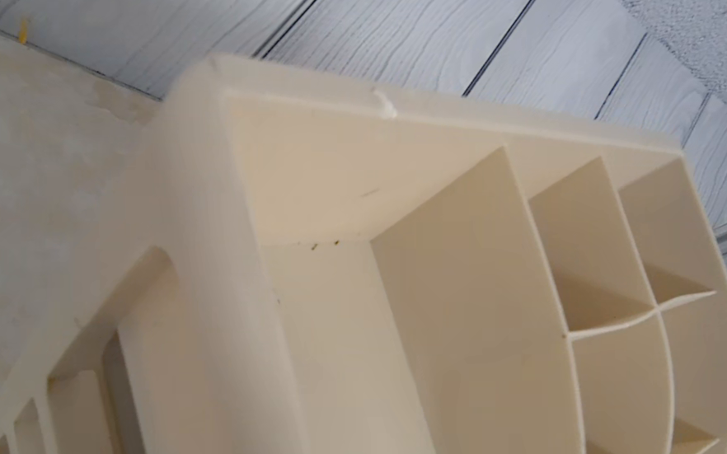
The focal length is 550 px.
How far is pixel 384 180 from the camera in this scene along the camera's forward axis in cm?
15.7

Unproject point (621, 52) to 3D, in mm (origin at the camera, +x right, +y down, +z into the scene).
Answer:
(214, -133, 548)

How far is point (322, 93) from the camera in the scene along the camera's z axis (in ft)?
0.375

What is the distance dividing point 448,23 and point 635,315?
1.124 feet

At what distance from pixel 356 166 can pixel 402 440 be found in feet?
0.282

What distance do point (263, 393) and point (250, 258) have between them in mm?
20

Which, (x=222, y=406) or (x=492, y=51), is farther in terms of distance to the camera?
(x=492, y=51)

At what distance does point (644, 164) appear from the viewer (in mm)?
228

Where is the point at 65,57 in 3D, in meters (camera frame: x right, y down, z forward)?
(-0.234, -0.122, 0.426)

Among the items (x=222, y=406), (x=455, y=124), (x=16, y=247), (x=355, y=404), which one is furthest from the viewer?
(x=16, y=247)

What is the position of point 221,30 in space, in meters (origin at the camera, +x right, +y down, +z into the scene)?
(-0.112, -0.138, 0.443)

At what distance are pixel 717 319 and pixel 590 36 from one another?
35.8 centimetres

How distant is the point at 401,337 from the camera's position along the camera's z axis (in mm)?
191

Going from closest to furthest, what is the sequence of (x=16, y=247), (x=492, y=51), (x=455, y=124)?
(x=455, y=124), (x=16, y=247), (x=492, y=51)

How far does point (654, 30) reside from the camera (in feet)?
1.754

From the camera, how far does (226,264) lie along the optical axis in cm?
8.5

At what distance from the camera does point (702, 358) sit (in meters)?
0.216

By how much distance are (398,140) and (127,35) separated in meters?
0.364

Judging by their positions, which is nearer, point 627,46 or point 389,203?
point 389,203

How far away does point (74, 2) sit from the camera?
39.8 cm

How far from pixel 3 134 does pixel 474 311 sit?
0.339m

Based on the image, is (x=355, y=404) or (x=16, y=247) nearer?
(x=355, y=404)

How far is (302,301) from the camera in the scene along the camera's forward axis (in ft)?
0.567
